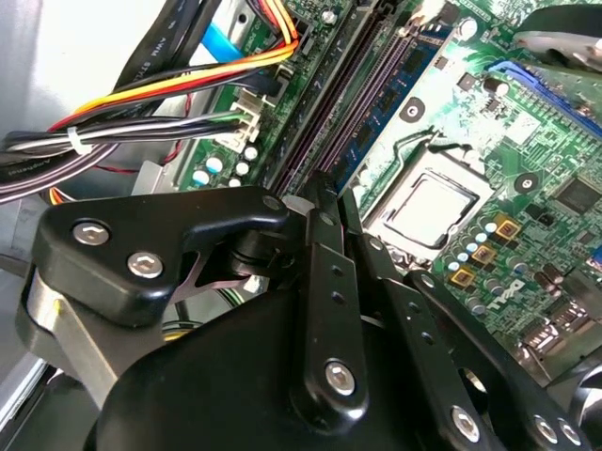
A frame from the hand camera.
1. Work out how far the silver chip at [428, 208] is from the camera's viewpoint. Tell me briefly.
Estimated at 19.1 cm.
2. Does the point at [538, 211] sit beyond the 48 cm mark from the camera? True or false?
False.
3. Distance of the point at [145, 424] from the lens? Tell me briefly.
5.2 cm, roughly.
